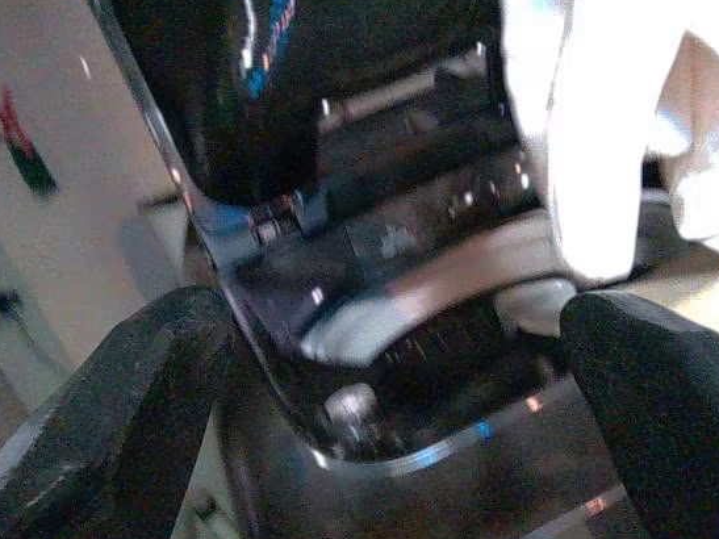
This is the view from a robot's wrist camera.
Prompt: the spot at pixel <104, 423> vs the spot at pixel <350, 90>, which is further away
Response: spot at pixel <350, 90>

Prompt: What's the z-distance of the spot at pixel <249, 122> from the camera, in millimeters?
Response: 472

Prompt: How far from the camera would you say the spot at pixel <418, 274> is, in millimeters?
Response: 549

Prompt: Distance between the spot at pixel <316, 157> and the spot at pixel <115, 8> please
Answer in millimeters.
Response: 211

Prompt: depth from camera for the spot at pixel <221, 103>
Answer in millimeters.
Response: 458

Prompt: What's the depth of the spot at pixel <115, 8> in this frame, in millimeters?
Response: 441

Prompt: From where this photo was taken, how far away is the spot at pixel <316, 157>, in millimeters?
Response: 515

